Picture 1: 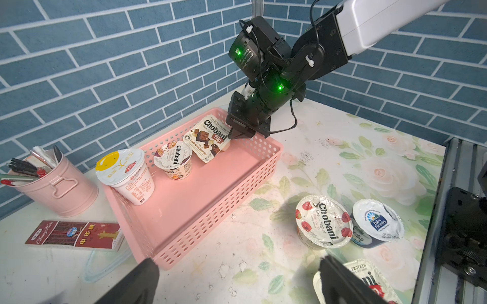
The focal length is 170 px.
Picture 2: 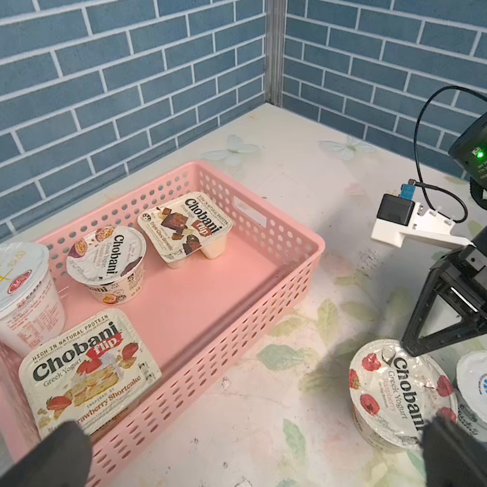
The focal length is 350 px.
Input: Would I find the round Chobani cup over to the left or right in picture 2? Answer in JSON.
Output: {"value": "left"}
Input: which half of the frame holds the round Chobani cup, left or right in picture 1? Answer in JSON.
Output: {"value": "right"}
